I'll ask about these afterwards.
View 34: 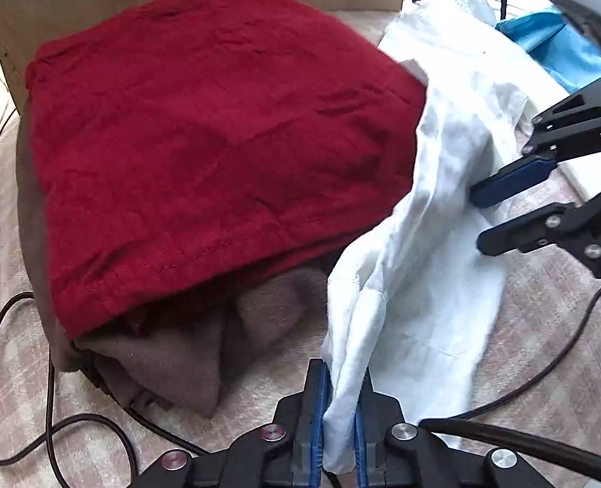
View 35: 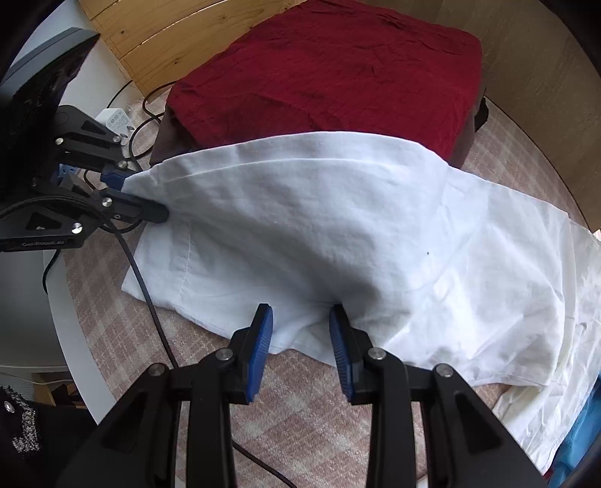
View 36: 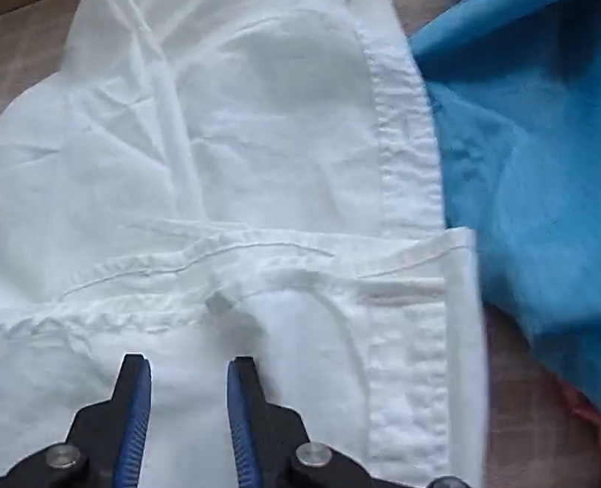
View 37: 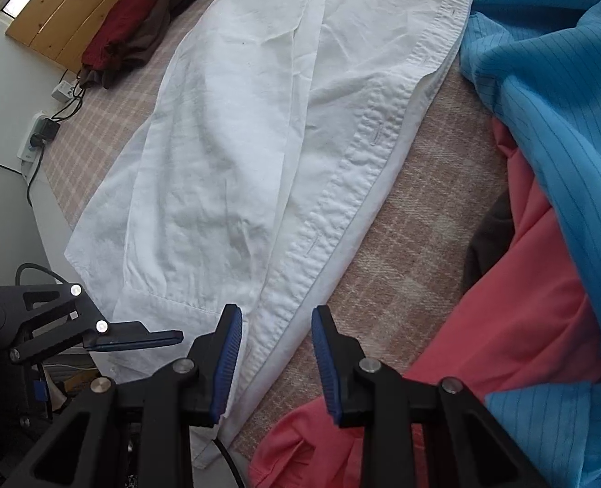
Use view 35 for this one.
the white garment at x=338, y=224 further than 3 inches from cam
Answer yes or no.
Yes.

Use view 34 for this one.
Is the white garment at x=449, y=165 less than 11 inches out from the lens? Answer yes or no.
Yes.

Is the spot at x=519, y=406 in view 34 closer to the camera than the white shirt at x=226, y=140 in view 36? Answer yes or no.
Yes.

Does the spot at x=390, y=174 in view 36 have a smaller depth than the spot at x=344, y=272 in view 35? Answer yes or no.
No.

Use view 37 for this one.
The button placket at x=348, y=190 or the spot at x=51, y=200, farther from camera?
The spot at x=51, y=200.

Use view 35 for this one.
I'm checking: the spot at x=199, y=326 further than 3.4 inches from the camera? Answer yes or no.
Yes.

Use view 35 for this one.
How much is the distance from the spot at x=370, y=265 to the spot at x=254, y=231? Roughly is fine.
Approx. 2 inches.

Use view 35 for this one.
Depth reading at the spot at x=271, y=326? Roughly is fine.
Approx. 4 inches.

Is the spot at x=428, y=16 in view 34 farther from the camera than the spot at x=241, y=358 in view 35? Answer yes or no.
Yes.

